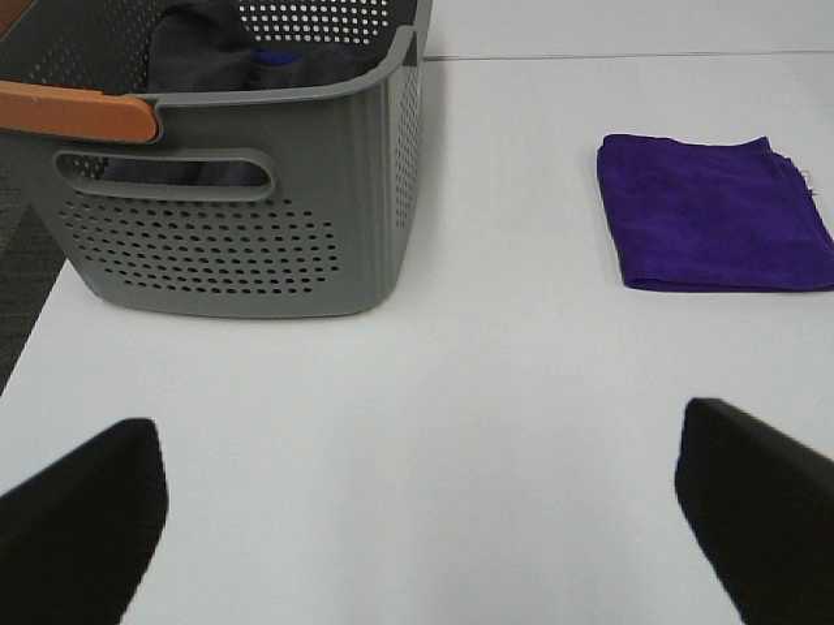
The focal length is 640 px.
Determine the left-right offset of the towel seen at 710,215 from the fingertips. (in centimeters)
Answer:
22.1 cm to the right.
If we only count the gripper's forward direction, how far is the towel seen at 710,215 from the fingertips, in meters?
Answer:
Approx. 0.355 m.
